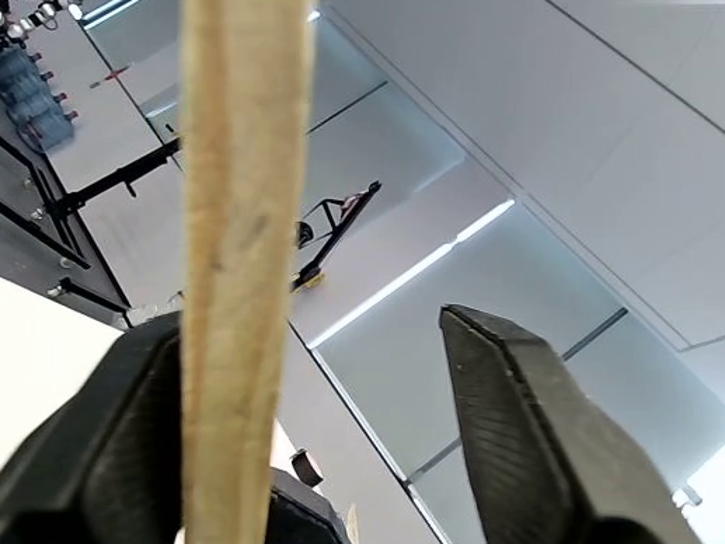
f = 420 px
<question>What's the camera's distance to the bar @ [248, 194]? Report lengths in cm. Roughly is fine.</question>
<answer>6 cm</answer>
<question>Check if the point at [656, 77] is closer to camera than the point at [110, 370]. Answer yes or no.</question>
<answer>no</answer>
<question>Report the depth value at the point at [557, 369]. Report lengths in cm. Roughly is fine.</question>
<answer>7 cm</answer>
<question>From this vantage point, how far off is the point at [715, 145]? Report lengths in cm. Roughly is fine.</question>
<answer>191 cm</answer>
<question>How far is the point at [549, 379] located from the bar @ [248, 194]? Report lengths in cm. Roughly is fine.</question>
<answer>5 cm</answer>
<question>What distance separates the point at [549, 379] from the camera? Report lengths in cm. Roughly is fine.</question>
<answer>7 cm</answer>
